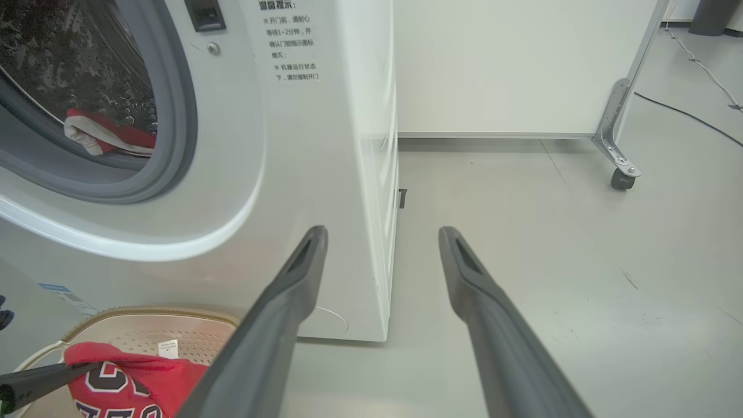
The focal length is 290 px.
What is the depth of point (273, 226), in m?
0.293
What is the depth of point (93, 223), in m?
0.346
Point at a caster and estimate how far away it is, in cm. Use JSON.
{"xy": [623, 182], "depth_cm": 71.1}
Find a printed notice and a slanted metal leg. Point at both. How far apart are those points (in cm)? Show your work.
Printed notice: pixel (287, 31), depth ≈ 17.4 cm
Slanted metal leg: pixel (602, 140), depth ≈ 78.2 cm
Gap in the image plane ≈ 71.1 cm
Depth gap = 78.2 - 17.4 = 60.8 cm
Straight-line distance = √(gap in the image plane² + depth gap²) = √(71.1² + 60.8²) = 93.6 cm
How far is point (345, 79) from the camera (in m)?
0.192
